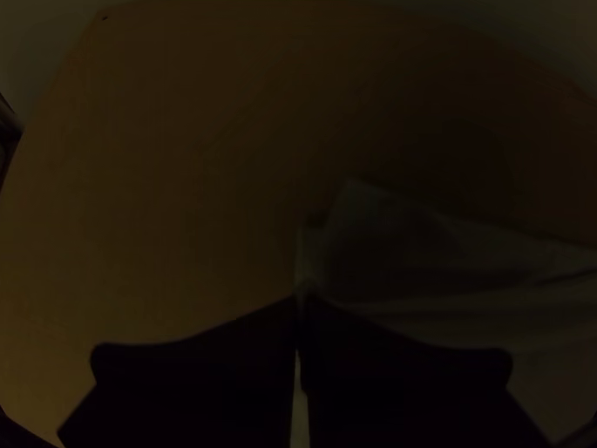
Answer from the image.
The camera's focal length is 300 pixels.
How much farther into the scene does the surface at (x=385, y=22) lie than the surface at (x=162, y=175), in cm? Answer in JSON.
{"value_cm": 5.7}
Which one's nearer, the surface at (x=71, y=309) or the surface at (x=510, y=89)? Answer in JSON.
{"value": "surface at (x=71, y=309)"}
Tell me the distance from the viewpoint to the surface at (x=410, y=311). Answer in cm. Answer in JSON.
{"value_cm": 13.2}
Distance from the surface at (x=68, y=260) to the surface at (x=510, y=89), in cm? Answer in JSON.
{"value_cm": 37.8}
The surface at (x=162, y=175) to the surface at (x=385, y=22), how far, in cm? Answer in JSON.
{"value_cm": 23.0}
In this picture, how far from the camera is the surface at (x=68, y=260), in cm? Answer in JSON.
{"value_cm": 14.6}
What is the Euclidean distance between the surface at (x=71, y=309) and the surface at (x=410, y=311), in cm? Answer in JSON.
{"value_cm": 19.0}
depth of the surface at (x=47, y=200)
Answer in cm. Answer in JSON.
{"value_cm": 15.6}
